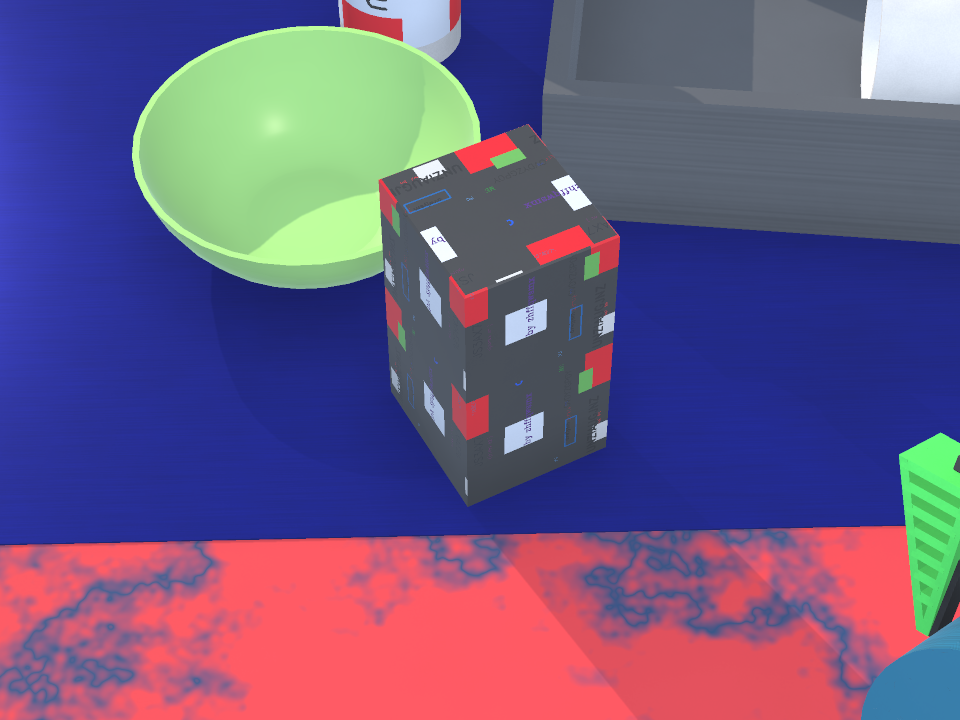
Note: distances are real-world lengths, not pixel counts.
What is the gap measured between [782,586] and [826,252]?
0.186 meters

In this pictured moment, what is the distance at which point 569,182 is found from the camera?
2.525 feet

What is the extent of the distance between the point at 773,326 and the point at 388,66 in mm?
217

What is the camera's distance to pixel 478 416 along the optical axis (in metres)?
0.787

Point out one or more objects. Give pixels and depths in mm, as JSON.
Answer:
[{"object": "box", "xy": [499, 311], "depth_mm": 747}]

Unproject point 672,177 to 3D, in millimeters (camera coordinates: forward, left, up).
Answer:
(911, -86, 82)

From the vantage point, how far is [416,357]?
81.4cm

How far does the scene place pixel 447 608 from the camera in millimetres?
797

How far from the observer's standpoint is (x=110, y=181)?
953mm

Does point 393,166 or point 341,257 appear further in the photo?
point 393,166

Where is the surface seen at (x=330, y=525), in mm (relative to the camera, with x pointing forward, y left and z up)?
(823, 61, -67)

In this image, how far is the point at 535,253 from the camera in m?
0.746

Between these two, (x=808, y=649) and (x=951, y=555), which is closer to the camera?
(x=951, y=555)

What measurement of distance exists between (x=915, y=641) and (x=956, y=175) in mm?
222

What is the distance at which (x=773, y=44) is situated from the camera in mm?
1010

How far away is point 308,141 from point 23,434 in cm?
20.3

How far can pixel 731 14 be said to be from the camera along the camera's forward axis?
1.026m
